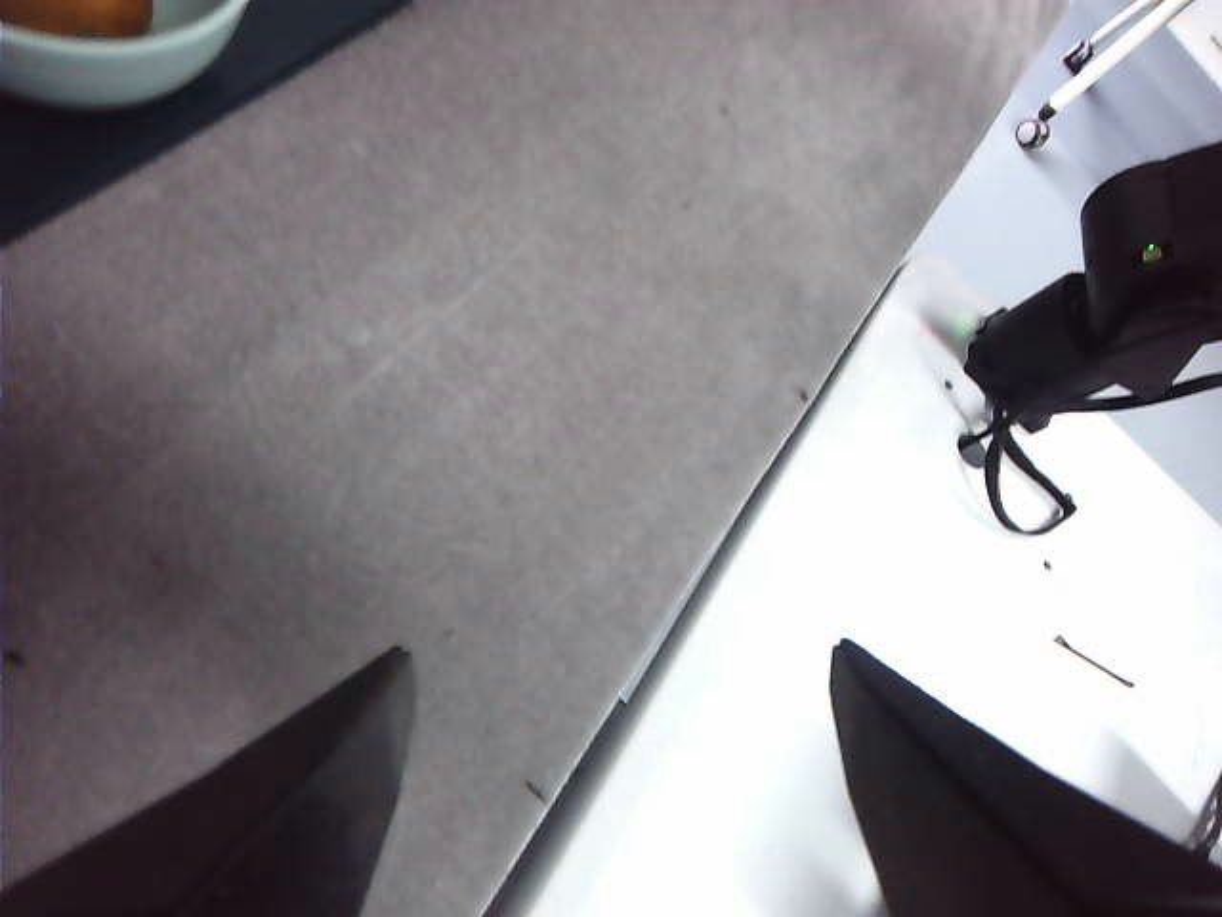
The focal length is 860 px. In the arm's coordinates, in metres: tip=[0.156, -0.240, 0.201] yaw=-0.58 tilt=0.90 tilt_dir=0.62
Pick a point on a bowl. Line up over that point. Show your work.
Bowl: pixel (115, 58)
Going straight down, the gripper lands at: (390, 792)
Offset right in the image ≈ -0.115 m
Offset up in the image ≈ 0.192 m
Image right, in the arm's axes = (cos(yaw), sin(yaw)) = (cos(-0.58), sin(-0.58)) = (0.836, -0.548)
Image up, in the arm's axes = (-sin(yaw), cos(yaw)) = (0.548, 0.836)
Move = offset right × image right + offset up × image up = -0.115 × (0.836, -0.548) + 0.192 × (0.548, 0.836) = (0.009, 0.224) m
Target = tip + move = (0.156, -0.240) + (0.009, 0.224) = (0.165, -0.016) m
Length of the move = √(0.009² + 0.224²) = 0.224 m
Lined up already (within 0.02 m)? 0.224 ≥ 0.02, so no
